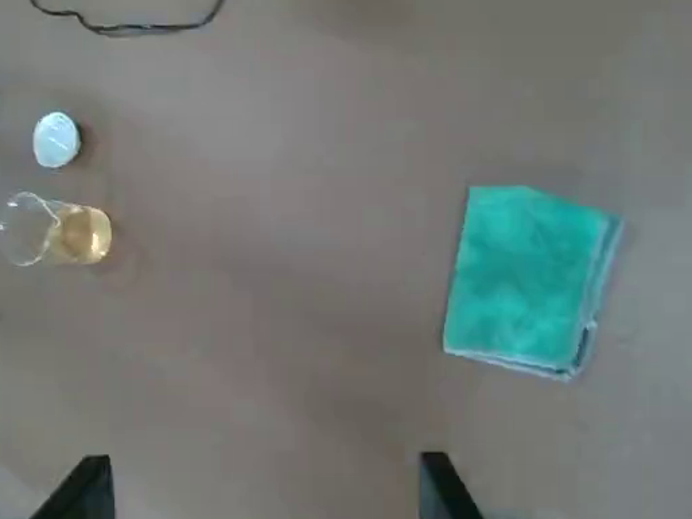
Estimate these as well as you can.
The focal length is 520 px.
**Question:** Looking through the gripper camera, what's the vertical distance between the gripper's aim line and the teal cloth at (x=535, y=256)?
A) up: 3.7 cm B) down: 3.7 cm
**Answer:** A

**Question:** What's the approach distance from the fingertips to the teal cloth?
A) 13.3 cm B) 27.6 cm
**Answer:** B

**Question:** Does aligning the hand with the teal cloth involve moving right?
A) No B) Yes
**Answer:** B

